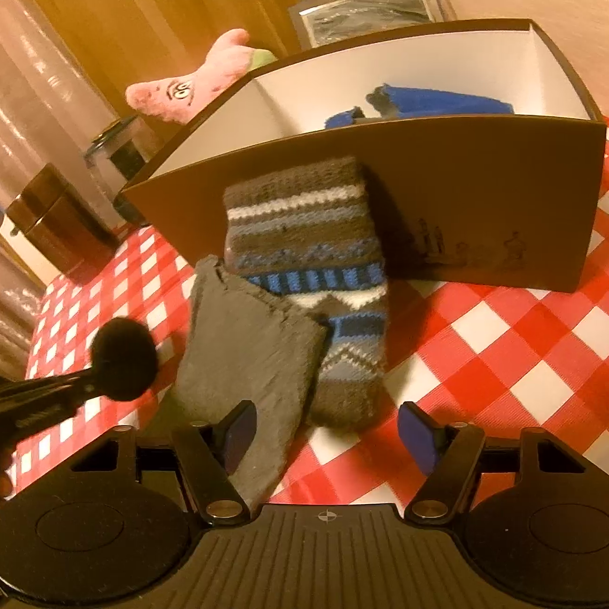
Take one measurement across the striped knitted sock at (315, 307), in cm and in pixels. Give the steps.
Physical span ≈ 14.5 cm
Endpoints: (281, 171), (347, 429)
Apparent span = √((347 - 281)² + (429 - 171)²) = 266 px
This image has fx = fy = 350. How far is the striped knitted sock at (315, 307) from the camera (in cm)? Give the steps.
Distance = focal length × physical span / apparent span = 350 × 14.5 / 266 = 19.1 cm
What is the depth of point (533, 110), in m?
0.273
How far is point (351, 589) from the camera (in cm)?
3.9
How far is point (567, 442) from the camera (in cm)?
14.1
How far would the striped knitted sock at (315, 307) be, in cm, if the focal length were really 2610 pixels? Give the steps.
Distance = focal length × physical span / apparent span = 2610 × 14.5 / 266 = 142.3 cm
